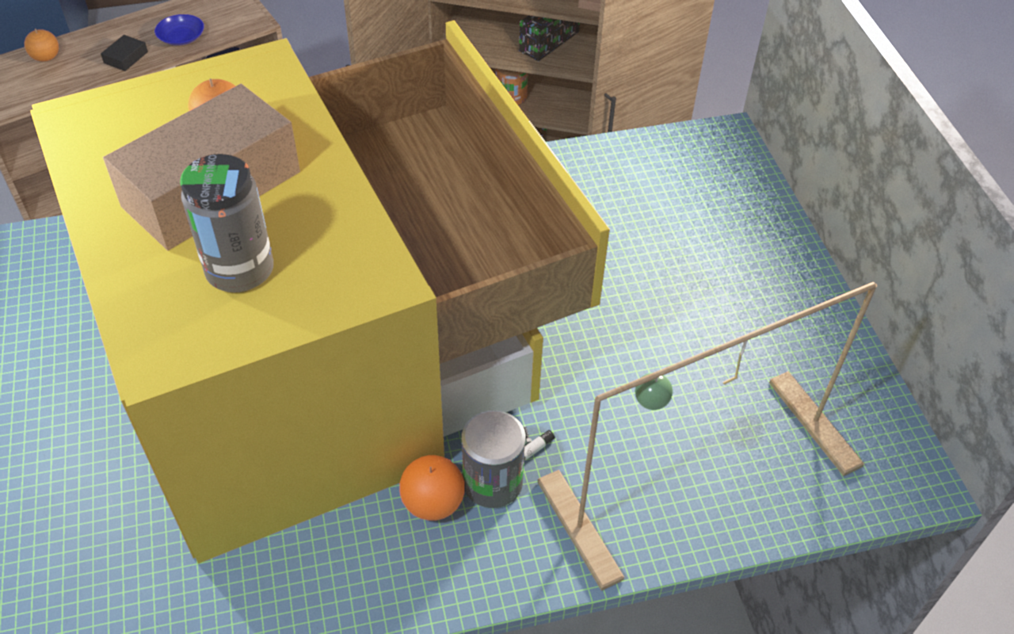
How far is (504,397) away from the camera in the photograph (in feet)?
4.414

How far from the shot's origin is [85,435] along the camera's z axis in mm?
1361

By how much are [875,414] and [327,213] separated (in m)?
0.758

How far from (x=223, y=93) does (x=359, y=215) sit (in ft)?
0.667

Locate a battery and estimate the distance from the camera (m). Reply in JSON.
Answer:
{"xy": [539, 444], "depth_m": 1.349}

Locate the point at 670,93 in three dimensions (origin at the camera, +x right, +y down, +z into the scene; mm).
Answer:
(401, -548, 2621)

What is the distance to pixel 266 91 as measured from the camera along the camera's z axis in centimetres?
129.4

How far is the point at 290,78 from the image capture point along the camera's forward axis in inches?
51.58

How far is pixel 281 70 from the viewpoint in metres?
1.321

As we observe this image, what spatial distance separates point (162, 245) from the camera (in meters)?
1.127

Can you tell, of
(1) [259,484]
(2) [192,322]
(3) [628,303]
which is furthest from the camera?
(3) [628,303]

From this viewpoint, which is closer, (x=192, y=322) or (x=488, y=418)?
(x=192, y=322)

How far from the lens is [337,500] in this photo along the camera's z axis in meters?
1.289

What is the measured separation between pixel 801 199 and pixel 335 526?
0.864 metres

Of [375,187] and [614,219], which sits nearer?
[375,187]

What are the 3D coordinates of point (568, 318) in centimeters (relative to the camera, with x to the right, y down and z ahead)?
(8.6, 0.3, 149.6)

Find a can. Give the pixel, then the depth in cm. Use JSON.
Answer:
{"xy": [493, 459], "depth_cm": 122.1}

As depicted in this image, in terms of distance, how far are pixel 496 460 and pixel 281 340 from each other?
11.94 inches

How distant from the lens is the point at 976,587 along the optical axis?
2.262m
